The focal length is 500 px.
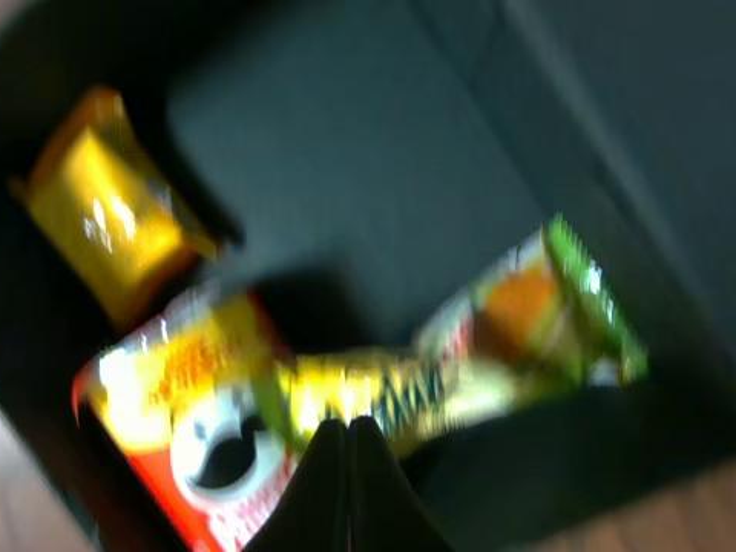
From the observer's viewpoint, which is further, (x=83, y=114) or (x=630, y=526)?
(x=630, y=526)

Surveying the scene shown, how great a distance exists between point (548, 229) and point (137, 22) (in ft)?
0.521

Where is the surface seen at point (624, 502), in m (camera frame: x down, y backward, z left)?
(0.058, -0.131, -0.066)

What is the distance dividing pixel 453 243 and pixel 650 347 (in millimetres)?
75

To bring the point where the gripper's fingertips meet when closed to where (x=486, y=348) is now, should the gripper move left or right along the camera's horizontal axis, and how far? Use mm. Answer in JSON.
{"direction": "right", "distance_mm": 45}

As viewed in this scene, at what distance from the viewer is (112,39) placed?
15.6 centimetres

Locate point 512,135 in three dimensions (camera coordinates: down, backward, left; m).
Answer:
(-0.047, -0.168, -0.048)

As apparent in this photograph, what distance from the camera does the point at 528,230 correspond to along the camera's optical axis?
7.52 inches

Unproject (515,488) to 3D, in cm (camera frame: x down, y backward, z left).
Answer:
(6.7, -15.8, -4.6)

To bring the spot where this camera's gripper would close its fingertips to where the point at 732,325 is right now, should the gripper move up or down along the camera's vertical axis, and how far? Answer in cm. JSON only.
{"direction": "up", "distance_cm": 2.3}

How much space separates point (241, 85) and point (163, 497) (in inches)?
6.02

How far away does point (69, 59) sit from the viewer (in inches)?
6.00

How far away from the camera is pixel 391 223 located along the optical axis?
197 millimetres

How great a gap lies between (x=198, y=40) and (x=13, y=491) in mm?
244

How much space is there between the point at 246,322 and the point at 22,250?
100 millimetres

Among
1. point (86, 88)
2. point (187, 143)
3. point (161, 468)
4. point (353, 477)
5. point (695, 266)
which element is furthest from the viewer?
point (187, 143)

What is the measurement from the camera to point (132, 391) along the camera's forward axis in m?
0.147

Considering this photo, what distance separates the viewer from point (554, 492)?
14.7 cm

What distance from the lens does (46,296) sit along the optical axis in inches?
7.22

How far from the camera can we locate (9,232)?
18.3cm

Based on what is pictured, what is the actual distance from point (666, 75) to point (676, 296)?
0.172 feet

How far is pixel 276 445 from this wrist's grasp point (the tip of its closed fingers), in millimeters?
66

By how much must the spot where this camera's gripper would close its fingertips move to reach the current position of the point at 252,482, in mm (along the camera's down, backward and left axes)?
(29, -56, 30)

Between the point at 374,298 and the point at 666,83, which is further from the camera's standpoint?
the point at 374,298

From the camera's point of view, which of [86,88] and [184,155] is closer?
[86,88]

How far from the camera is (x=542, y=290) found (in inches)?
6.93

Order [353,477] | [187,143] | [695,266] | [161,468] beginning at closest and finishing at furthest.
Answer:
[353,477] < [695,266] < [161,468] < [187,143]
